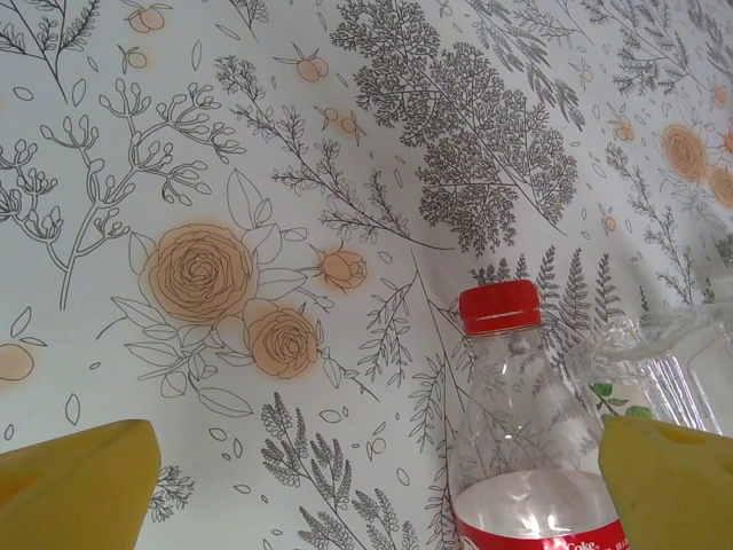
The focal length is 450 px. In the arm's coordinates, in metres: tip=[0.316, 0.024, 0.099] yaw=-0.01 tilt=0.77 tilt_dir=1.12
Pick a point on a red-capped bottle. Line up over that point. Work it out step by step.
Red-capped bottle: at (515, 458)
Spot straight below the gripper: (291, 414)
Offset right in the picture ≈ 0.103 m
Offset up in the picture ≈ -0.023 m
Picture right, in the arm's axes = (cos(yaw), sin(yaw)) = (cos(-0.01), sin(-0.01)) = (1.000, -0.010)
Picture up, in the arm's axes = (-sin(yaw), cos(yaw)) = (0.010, 1.000)
Move = offset right × picture right + offset up × picture up = 0.103 × (1.000, -0.010) + (-0.023) × (0.010, 1.000) = (0.103, -0.024) m
Goal = tip + move = (0.316, 0.024) + (0.103, -0.024) = (0.419, 0.000) m
Distance to move = √(0.103² + (-0.024)²) = 0.106 m
Already lined up (within 0.02 m)? 0.106 ≥ 0.02, so no
